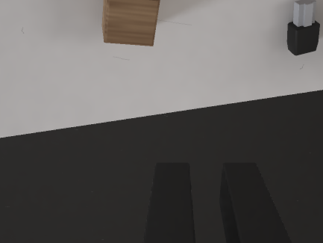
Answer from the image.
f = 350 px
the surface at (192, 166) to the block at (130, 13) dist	1.376 meters
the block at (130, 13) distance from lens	0.181 meters
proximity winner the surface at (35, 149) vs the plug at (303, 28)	the plug at (303, 28)
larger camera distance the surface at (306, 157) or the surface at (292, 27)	the surface at (306, 157)
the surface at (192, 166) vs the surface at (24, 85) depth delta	1.301 meters
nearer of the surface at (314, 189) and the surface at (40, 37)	the surface at (40, 37)
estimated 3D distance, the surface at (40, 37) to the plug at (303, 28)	0.163 meters
